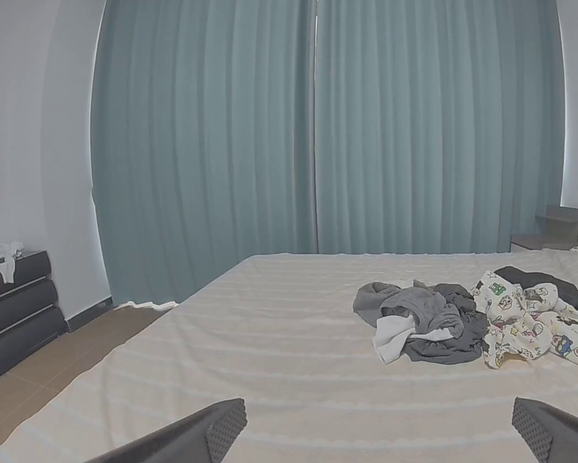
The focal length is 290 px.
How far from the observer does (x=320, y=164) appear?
5.496ft

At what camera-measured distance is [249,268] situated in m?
1.364

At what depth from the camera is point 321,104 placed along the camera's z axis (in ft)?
5.322

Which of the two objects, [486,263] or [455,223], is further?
[455,223]

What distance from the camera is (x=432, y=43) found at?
4.660ft

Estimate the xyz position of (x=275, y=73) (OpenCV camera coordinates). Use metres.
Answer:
(-0.119, -0.939, 1.659)

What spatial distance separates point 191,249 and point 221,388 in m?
1.590

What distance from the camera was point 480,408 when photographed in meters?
0.328

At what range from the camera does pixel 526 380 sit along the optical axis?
1.147ft

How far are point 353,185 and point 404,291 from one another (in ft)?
3.668

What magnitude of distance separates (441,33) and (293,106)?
1.013 metres

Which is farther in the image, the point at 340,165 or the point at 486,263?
the point at 340,165

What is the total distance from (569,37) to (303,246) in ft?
7.489

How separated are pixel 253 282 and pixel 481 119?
158.0cm

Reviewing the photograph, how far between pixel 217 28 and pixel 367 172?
53.35 inches

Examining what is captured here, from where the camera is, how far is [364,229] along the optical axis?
1.673 metres

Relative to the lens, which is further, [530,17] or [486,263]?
[530,17]

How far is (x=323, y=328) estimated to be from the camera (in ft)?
2.276

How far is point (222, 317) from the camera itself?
829 millimetres

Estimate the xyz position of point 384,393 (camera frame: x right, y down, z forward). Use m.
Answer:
(0.149, 0.276, 0.420)

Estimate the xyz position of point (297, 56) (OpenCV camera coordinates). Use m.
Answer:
(0.001, -1.043, 1.617)
